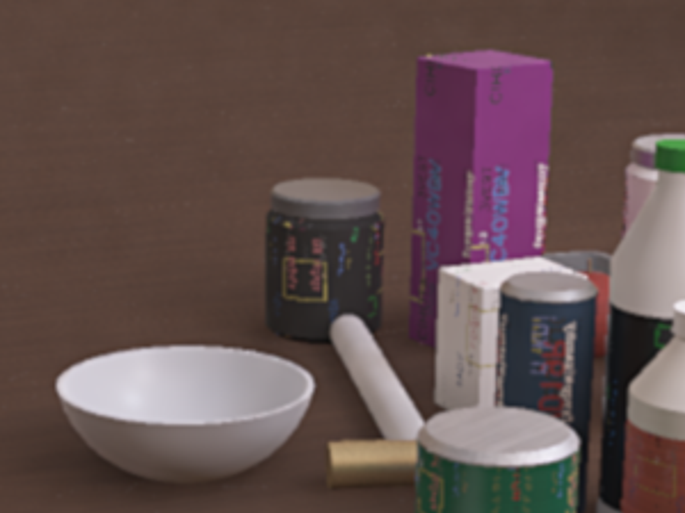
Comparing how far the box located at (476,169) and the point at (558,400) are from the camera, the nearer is the point at (558,400).
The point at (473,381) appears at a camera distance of 1.26 m.
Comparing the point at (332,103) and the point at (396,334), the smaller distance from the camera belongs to the point at (396,334).
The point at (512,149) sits 1.39 m from the camera.
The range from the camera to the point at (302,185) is 1.46 m.
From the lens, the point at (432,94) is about 1.40 m away.
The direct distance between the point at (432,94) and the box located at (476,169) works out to 0.06 m.
